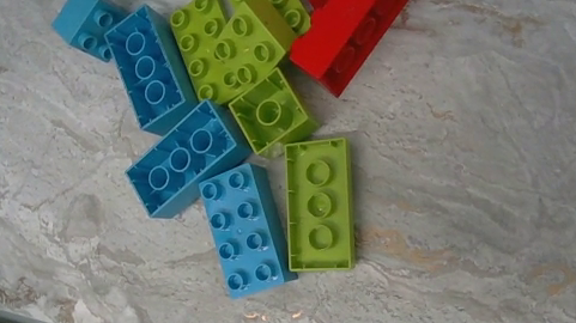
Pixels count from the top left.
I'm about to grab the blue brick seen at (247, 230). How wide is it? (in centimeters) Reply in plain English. I'd say 3.6 centimeters.
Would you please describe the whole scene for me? Several plastic toy building bricks in blue, lime green and red lie on a pale, marbled surface. Some show their round studs, while others are turned over so their hollow undersides are visible. Most are grouped towards the top and middle of the view, leaving the right side largely empty.
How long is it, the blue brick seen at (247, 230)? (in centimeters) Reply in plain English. It's 6.3 centimeters long.
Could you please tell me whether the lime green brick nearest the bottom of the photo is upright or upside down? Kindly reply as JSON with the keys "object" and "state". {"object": "lime green brick nearest the bottom", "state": "upside down"}
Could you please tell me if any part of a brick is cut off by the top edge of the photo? Yes, the red brick is cut off by the top edge.
